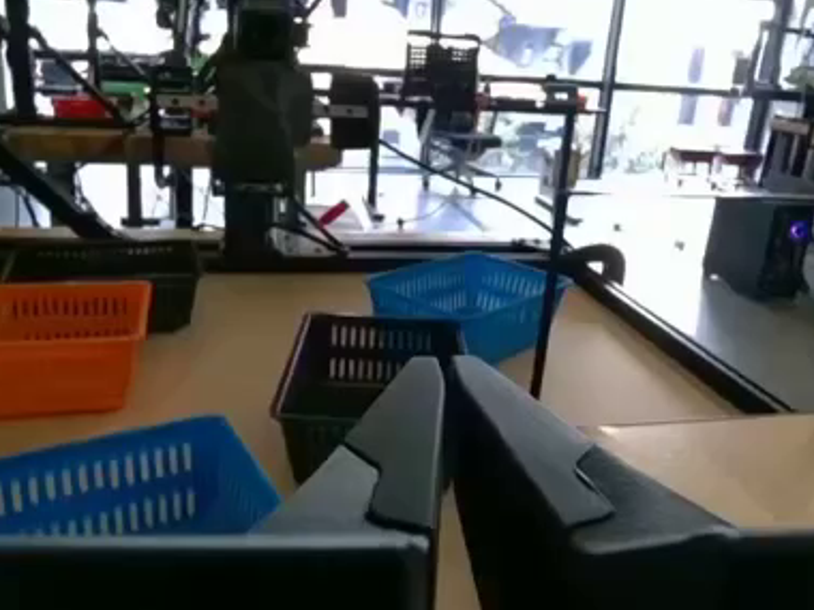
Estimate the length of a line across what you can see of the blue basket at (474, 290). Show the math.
Actual span: about 13.6 cm
Edges: (387, 273), (539, 324)
Span in the image = sqrt((539 - 387)^2 + (324 - 273)^2) = 160 px
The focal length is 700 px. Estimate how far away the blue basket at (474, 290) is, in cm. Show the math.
Distance from the camera = focal length * actual span / span in the image = 700 * 13.6 / 160 = 59.5 cm
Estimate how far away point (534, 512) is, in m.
0.068
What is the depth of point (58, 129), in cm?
140.0
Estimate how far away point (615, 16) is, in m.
3.784
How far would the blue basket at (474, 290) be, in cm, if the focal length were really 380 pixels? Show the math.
Distance from the camera = focal length * actual span / span in the image = 380 * 13.6 / 160 = 32.3 cm
